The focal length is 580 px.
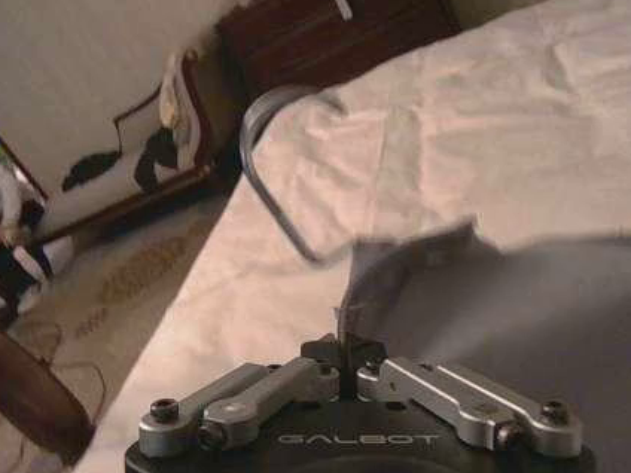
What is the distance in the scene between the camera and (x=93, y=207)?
366.3cm

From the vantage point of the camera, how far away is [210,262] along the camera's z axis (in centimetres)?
110.5

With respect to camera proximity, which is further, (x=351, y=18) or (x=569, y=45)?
(x=351, y=18)

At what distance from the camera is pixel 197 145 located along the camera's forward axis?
329.2 centimetres

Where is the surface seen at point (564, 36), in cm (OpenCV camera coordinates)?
(53.2, -42.9, 122.8)

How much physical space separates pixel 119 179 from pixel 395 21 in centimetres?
188.9

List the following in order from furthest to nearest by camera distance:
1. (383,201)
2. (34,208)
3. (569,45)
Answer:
(34,208)
(569,45)
(383,201)

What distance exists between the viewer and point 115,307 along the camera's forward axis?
298.3 cm

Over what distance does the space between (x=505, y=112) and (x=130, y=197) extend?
2890 millimetres

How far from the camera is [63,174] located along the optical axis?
14.696 ft

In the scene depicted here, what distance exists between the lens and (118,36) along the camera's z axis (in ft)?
12.491

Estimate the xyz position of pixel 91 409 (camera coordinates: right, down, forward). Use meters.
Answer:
(-0.852, 0.659, 2.217)

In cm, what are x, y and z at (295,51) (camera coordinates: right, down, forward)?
(-11.1, -102.0, 316.4)

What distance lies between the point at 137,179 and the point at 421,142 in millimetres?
2672

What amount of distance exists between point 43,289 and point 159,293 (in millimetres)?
1454

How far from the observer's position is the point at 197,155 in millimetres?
3314

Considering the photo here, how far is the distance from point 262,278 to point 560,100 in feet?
1.942

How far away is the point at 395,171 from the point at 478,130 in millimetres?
166

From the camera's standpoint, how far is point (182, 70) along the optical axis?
120.21 inches

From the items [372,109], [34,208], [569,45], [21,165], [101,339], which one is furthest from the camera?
[21,165]

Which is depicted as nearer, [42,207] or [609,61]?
[609,61]

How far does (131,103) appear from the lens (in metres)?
4.059

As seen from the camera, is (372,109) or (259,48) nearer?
(372,109)
